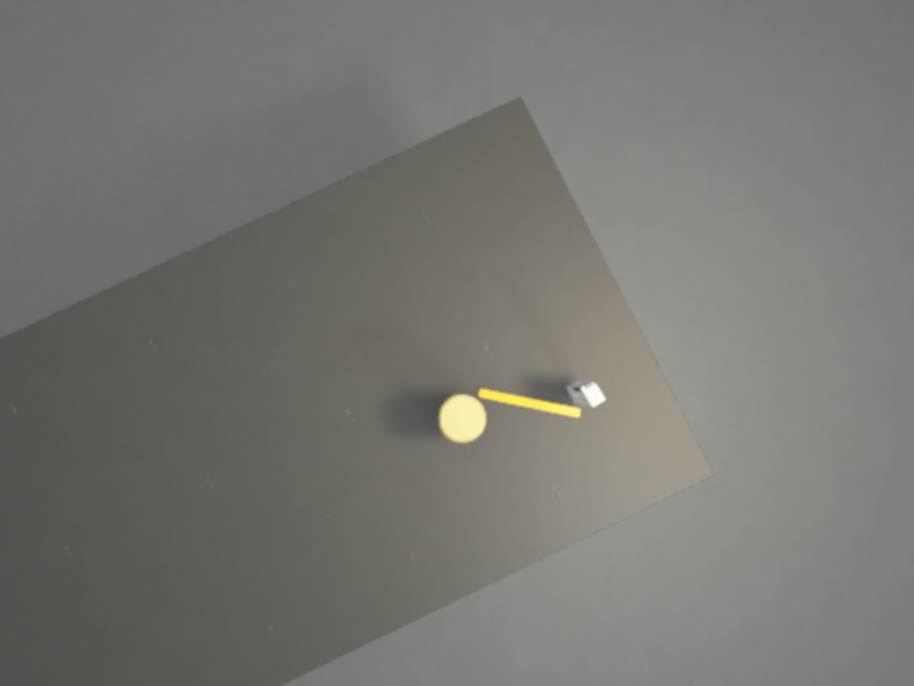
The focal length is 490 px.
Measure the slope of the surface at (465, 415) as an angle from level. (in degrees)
0
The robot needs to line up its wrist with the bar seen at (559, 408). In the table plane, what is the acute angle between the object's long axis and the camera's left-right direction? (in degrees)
11
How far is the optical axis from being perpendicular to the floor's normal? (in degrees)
85
